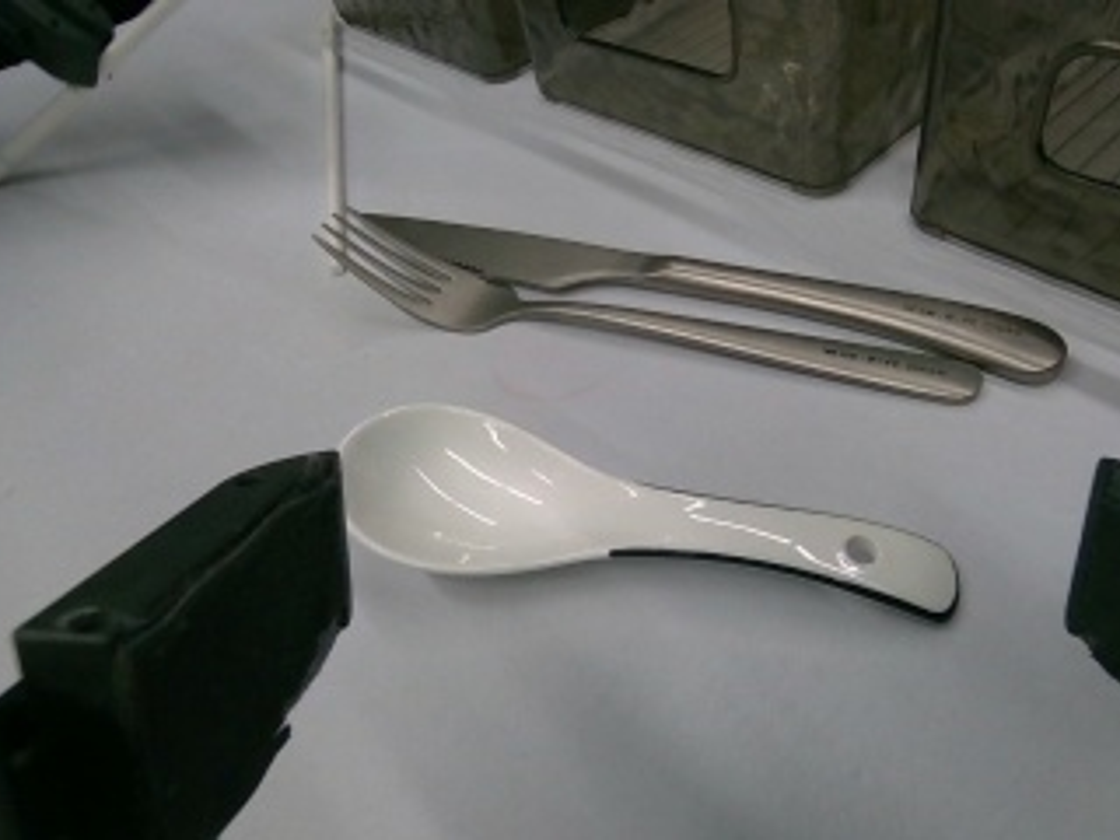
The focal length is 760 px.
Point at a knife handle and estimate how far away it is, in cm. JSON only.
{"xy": [999, 341], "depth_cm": 18.6}
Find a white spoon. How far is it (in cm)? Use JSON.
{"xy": [474, 502], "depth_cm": 17.7}
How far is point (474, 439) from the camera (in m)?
0.181
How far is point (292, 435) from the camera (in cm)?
21.3
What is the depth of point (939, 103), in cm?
19.5
